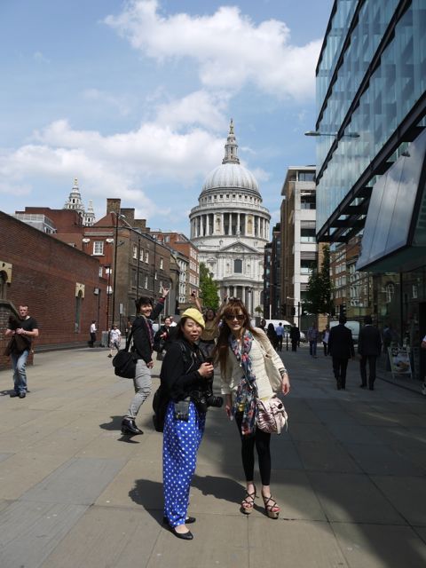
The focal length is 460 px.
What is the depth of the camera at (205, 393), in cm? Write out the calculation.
Edges: (200, 380), (216, 407)
Actual size ≈ 22.8 cm
Size in pixels = √((216 − 200)² + (407 − 380)²) = 31 px
Distance = focal length × actual size ÷ size in pixels = 460 × 22.8 ÷ 31 = 338.3 cm
